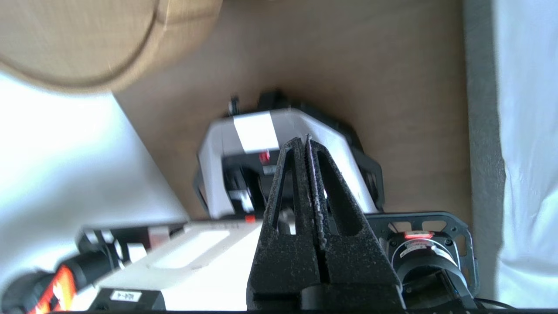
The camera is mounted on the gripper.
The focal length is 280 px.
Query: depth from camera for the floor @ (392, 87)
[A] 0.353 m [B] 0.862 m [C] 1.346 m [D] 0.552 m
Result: B
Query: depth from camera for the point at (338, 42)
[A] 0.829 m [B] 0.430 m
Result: A
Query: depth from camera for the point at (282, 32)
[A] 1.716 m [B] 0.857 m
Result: B
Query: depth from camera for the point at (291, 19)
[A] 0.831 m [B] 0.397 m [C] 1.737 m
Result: A
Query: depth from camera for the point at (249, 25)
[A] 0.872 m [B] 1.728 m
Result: A
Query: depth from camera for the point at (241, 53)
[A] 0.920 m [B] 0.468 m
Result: A
